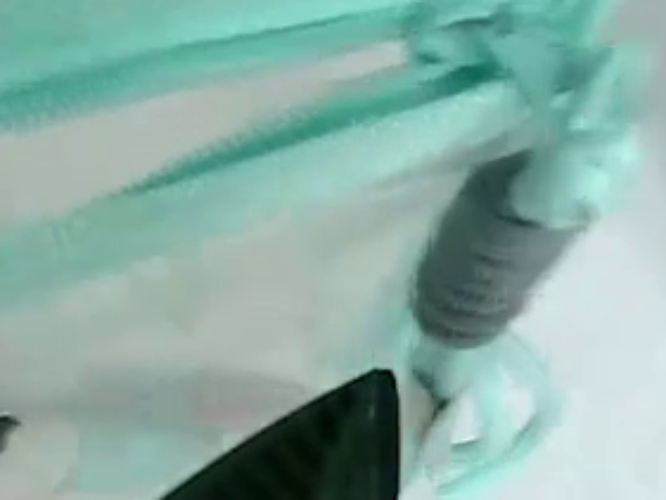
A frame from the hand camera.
From where this photo was taken, how far away is the surface at (77, 321)?

30.9 cm

What's the z-distance of the surface at (565, 368) from the camera?

33.1 cm

Depth estimate for the surface at (453, 411), please.

31.9 cm

What distance is there between the surface at (565, 368) and the surface at (404, 204)?

7.3 cm

Checking: how far is the surface at (164, 347) from my camera right now?

31.0 cm

How far away from the viewer does the surface at (330, 273) sit?

32.9 cm

Measure the straight-line distance from the surface at (164, 347) to the surface at (453, 411).

8.6 cm

Can you tell how far the surface at (418, 475) is from the camera?

31.0 cm

